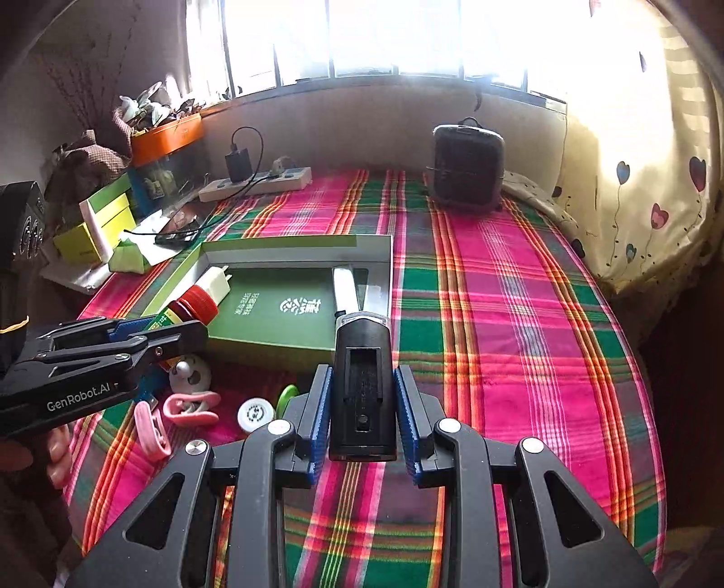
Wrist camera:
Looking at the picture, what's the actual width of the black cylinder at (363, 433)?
2.4 cm.
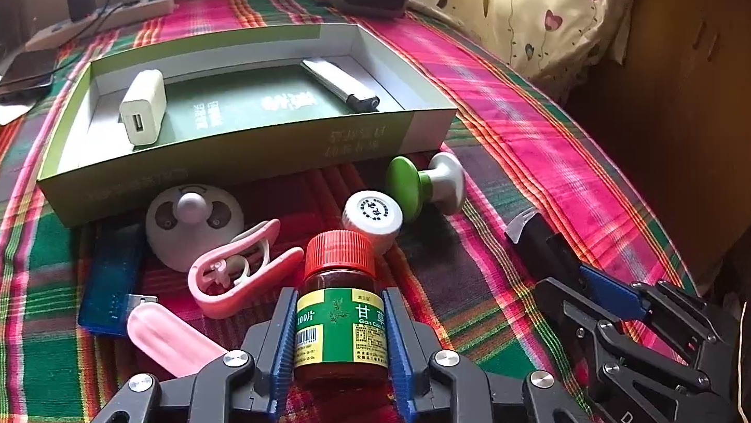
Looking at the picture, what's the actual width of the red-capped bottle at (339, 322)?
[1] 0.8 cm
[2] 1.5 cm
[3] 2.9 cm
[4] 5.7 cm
[3]
